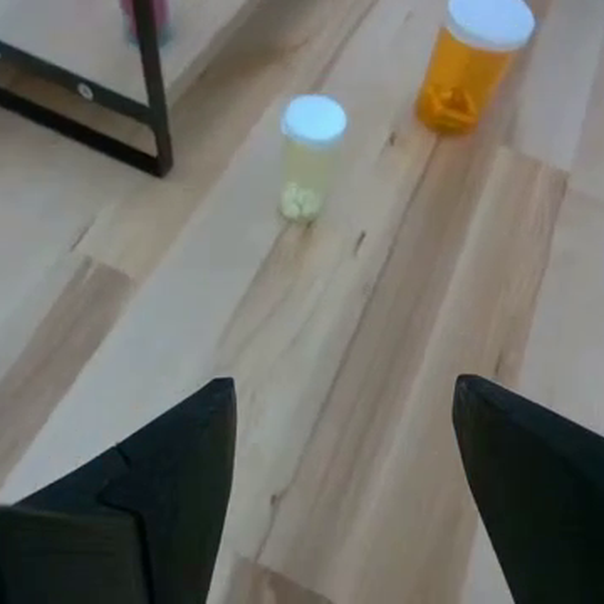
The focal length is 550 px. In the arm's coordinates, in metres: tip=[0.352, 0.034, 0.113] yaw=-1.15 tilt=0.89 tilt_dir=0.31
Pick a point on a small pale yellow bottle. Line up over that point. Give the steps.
Small pale yellow bottle: at (314, 116)
Spot straight below the gripper: (281, 510)
Error right in the picture ≈ 0.005 m
Error up in the picture ≈ 0.146 m
Picture right, in the arm's axes = (cos(yaw), sin(yaw)) = (cos(-1.15), sin(-1.15)) = (0.408, -0.913)
Picture up, in the arm's axes = (-sin(yaw), cos(yaw)) = (0.913, 0.408)
Move = error right · picture right + error up · picture up = 0.005 · (0.408, -0.913) + 0.146 · (0.913, 0.408) = (0.135, 0.055) m
New position = tip + move = (0.352, 0.034) + (0.135, 0.055) = (0.487, 0.089) m
Distance to move = √(0.135² + 0.055²) = 0.146 m
Lined up before moving (within 0.02 m)? 0.146 ≥ 0.02, so no
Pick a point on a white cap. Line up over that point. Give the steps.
White cap: at (489, 24)
Spot straight below the gripper: (281, 510)
Error right in the picture ≈ 0.091 m
Error up in the picture ≈ 0.217 m
Picture right, in the arm's axes = (cos(yaw), sin(yaw)) = (cos(-1.15), sin(-1.15)) = (0.408, -0.913)
Picture up, in the arm's axes = (-sin(yaw), cos(yaw)) = (0.913, 0.408)
Move = error right · picture right + error up · picture up = 0.091 · (0.408, -0.913) + 0.217 · (0.913, 0.408) = (0.235, 0.005) m
New position = tip + move = (0.352, 0.034) + (0.235, 0.005) = (0.587, 0.039) m
Distance to move = √(0.235² + 0.005²) = 0.235 m
Lined up before moving (within 0.02 m)? 0.235 ≥ 0.02, so no
